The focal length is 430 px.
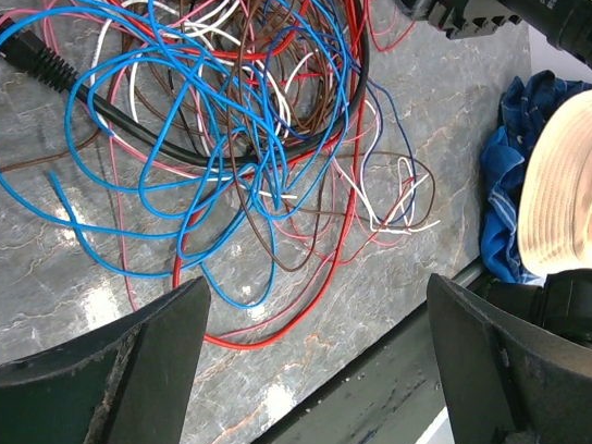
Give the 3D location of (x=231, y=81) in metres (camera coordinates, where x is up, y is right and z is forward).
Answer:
(0.070, -0.032, 0.216)

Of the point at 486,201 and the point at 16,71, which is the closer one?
the point at 16,71

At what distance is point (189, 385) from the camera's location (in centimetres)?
12.8

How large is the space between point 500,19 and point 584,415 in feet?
0.723

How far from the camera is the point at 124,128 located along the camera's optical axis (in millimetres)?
198

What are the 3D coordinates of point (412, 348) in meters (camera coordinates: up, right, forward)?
(-0.120, 0.110, 0.393)

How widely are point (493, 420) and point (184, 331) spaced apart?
0.083 m

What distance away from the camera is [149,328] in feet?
0.328

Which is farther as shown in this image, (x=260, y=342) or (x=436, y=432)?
(x=436, y=432)

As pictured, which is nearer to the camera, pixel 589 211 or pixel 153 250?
pixel 153 250

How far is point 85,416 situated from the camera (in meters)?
0.073

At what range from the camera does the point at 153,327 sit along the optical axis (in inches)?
4.01

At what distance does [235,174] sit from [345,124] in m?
0.105

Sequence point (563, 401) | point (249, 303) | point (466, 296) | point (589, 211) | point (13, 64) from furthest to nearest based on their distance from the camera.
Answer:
point (589, 211) → point (249, 303) → point (13, 64) → point (466, 296) → point (563, 401)

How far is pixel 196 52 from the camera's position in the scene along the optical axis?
0.215 m

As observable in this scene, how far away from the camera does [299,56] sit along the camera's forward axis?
10.98 inches

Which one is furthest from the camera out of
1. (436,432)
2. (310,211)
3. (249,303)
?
(436,432)

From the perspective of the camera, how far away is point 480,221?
499 mm

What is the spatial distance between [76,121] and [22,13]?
4.5 centimetres

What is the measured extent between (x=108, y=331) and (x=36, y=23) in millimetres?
154

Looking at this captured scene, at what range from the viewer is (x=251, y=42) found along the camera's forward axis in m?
0.236

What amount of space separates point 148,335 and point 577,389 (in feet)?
0.278

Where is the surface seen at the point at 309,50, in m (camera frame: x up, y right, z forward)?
(0.113, 0.009, 0.284)
